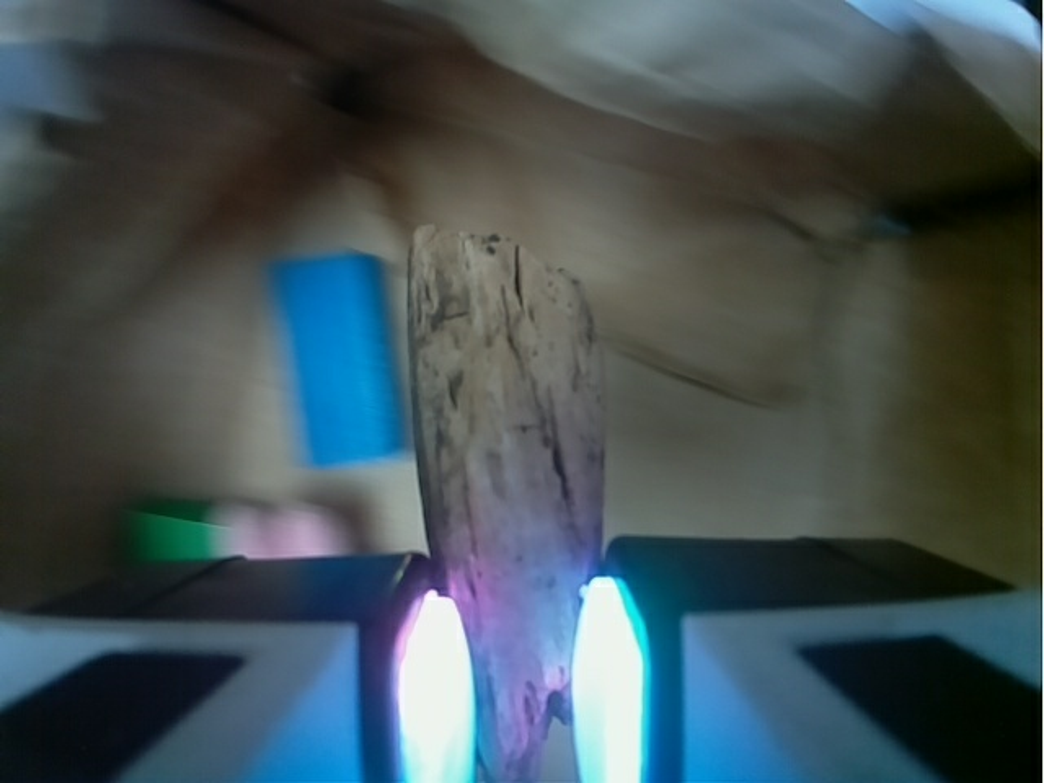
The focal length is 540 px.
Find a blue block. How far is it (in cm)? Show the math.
Position in the image: (328, 297)
Opposite edges: (324, 258), (354, 462)
Span in the image = √((354 - 324)² + (462 - 258)²) = 206 px
Physical span ≈ 5.8 cm
Distance = focal length · physical span / span in the image = 540 · 5.8 / 206 = 15.2 cm
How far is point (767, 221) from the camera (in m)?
0.152
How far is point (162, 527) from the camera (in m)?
0.145
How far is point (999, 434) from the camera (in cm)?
14.8
